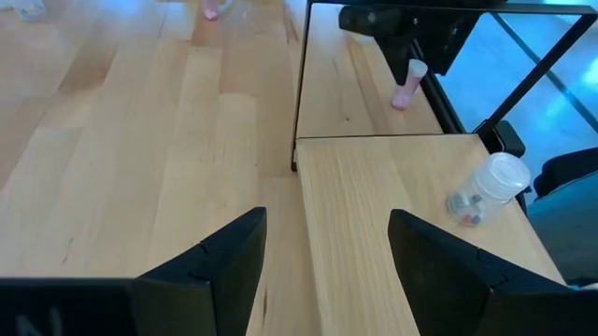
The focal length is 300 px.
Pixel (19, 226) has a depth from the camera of 10.3 inches.
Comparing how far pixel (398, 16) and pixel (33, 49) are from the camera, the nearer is pixel (398, 16).
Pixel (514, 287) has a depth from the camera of 2.1 inches.
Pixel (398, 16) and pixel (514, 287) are 10.9 inches apart.
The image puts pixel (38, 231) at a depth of 10.3 inches.
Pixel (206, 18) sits 18.9 inches from the camera.
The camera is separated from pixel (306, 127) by 14.4 inches.
